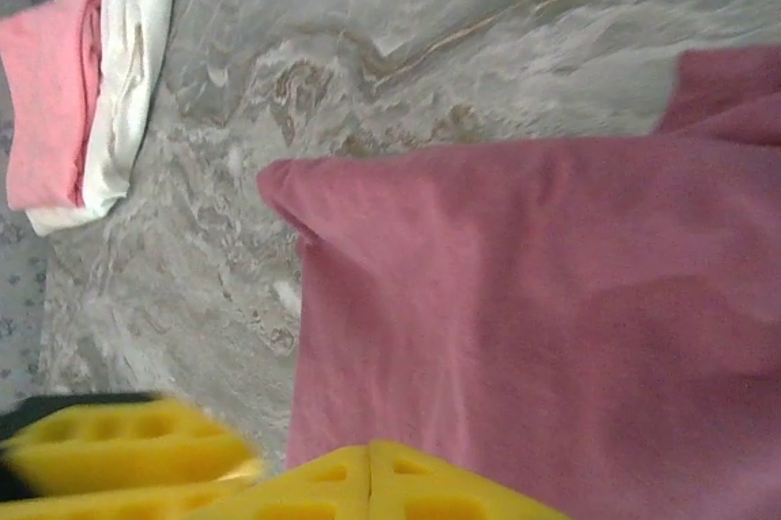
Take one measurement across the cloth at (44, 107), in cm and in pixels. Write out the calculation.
Physical size ≈ 19.1 cm
Edge pixels: (44, 4), (44, 206)
Size in the image = 206 − 4 = 202 px
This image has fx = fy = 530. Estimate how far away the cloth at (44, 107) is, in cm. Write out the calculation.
Distance = focal length × physical size ÷ size in the image = 530 × 19.1 ÷ 202 = 50.1 cm
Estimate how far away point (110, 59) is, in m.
0.453
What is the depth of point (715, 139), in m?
0.137
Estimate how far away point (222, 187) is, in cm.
36.1
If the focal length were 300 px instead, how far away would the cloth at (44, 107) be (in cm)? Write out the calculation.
Distance = focal length × physical size ÷ size in the image = 300 × 19.1 ÷ 202 = 28.4 cm
